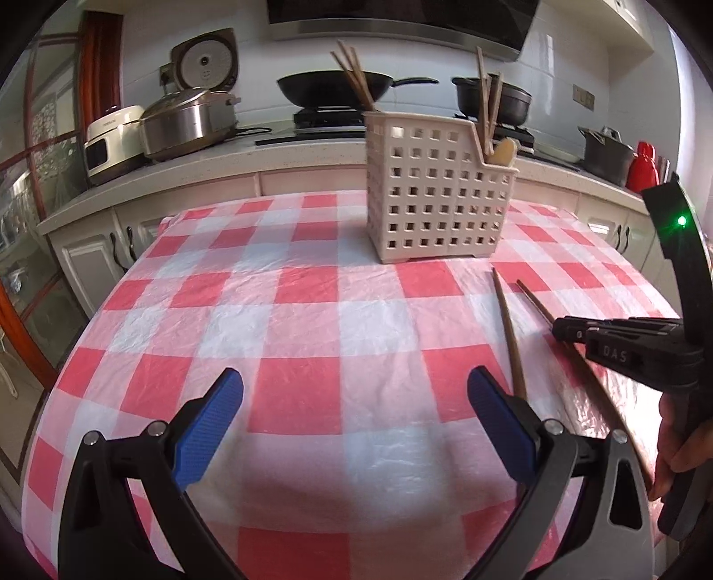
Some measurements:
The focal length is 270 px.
Relative to the camera, the point at (423, 138) sits at a depth of 20 centimeters.
The point at (556, 287) has a depth from the camera of 25 centimeters.
The point at (534, 155) lies at roughly 58 centimeters from the camera.
In the real scene, the point at (518, 102) and the point at (423, 138) are separated by 63 centimeters, point to point.
The image puts the point at (518, 102) at a depth of 51 centimeters.
In camera coordinates, the point at (292, 134) has a depth of 54 centimeters.
